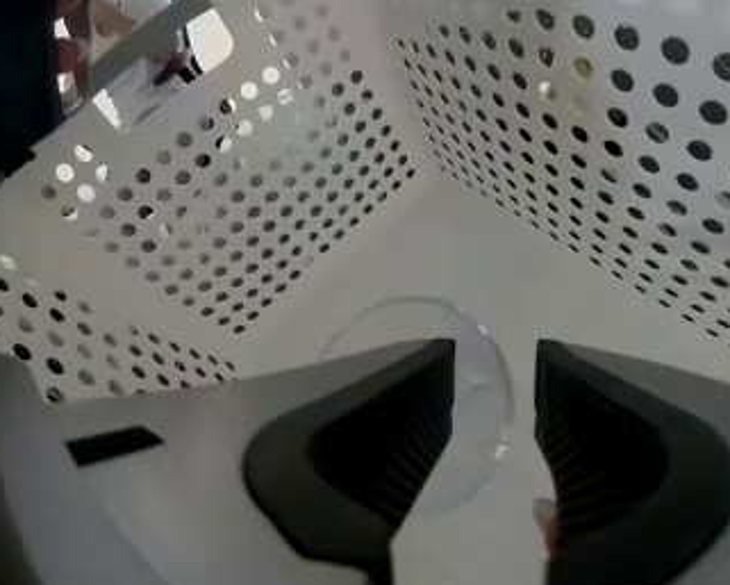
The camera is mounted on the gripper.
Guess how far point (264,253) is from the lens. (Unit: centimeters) 26.2
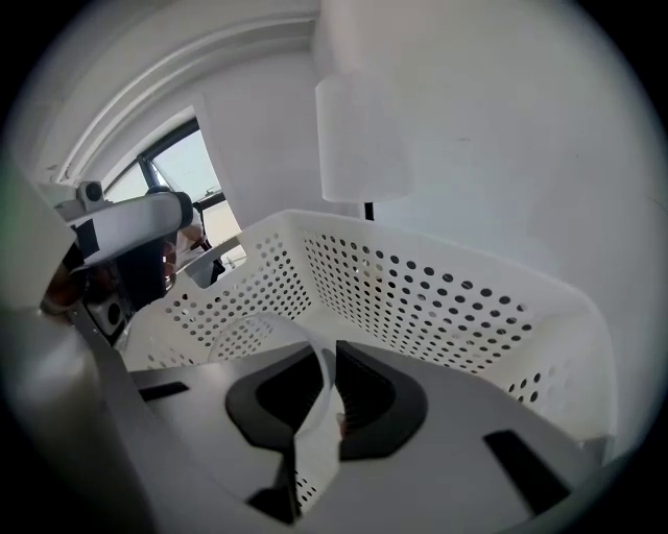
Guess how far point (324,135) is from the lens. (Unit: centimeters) 18.5
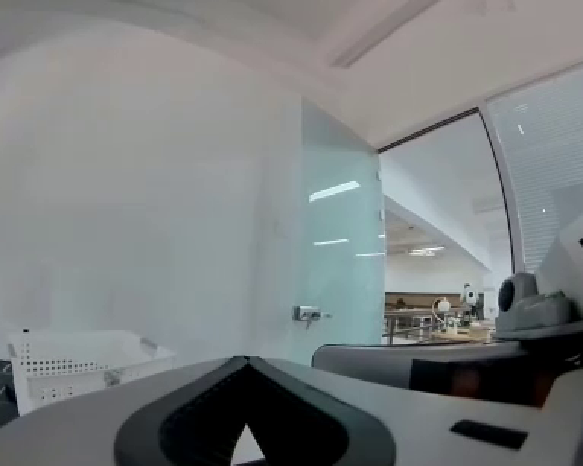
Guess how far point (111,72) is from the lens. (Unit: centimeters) 81.2
